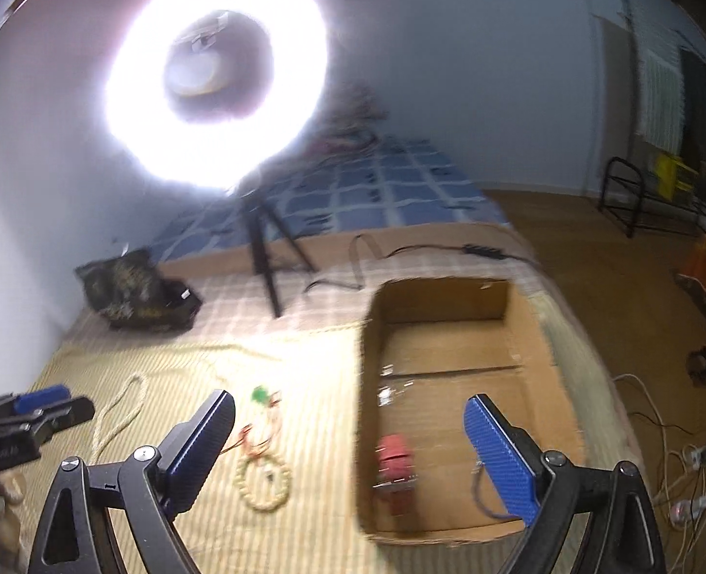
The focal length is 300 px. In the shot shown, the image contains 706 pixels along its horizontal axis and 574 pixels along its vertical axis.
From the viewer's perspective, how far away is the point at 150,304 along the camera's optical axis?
381mm

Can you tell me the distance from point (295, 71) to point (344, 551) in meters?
0.47

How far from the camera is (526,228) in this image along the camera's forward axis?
3.974 ft

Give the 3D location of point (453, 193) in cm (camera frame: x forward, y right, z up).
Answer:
(74.8, 26.9, 25.5)

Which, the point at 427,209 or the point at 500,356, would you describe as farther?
the point at 427,209

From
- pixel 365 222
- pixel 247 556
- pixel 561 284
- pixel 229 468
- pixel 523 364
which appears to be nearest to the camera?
pixel 247 556

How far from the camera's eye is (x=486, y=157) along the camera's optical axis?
149.0 cm

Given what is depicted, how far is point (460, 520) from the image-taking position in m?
0.17

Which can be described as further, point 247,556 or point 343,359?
point 343,359

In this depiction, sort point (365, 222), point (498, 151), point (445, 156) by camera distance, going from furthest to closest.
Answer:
point (498, 151) > point (445, 156) > point (365, 222)

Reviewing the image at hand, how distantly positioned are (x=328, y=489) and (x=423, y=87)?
5.428 ft

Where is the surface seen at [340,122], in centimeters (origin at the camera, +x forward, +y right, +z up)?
(95.7, -4.1, 59.3)

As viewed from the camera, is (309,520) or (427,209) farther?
(427,209)

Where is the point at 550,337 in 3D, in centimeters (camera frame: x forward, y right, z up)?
(30.6, 24.3, -5.8)

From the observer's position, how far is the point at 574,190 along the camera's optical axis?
4.964 feet

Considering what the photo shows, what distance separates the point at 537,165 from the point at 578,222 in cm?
47.0

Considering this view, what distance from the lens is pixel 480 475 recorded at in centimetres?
20.3

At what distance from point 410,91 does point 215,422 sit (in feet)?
5.39

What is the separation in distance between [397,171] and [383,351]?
767 millimetres

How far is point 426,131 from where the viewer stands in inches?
56.25

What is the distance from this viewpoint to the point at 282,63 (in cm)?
25.6

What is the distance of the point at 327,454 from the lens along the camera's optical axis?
0.25 m

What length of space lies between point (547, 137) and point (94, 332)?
2.16 meters
